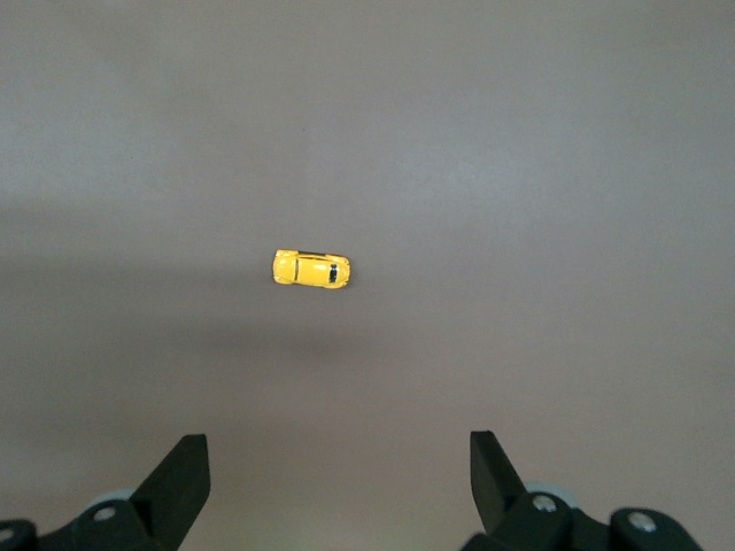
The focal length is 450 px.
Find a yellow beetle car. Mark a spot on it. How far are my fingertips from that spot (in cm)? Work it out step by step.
Where the fingertips would meet: pixel (341, 439), depth ≈ 16.4 cm
Yellow beetle car: pixel (312, 271), depth ≈ 56.6 cm
Ahead = object depth - fingertip depth = 56.6 - 16.4 = 40.2 cm
Right of the fingertips ≈ -6.2 cm
Down from the fingertips ≈ -6.7 cm
Distance = √(ahead² + right² + down²) = √(40.2² + (-6.2)² + (-6.7)²) = 41.2 cm
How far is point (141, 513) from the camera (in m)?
0.11
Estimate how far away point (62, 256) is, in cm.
61.6
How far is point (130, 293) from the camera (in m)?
0.62
